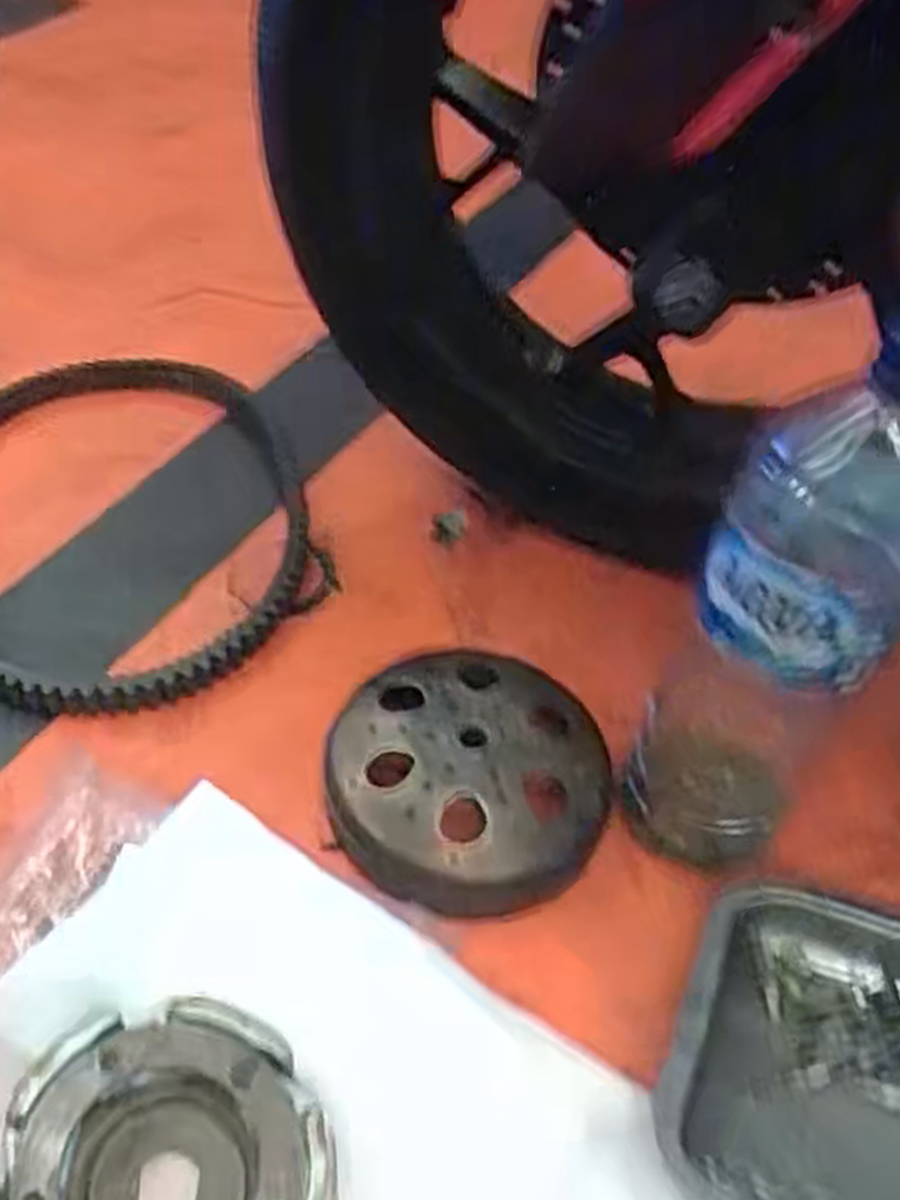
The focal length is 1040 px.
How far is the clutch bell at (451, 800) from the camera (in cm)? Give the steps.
Edge pixels: (323, 778), (612, 778)
Physical size: about 16.0 cm
Size in the image = 612 - 323 = 289 px
Depth = focal length * physical size / size in the image = 1040 * 16.0 / 289 = 57.6 cm
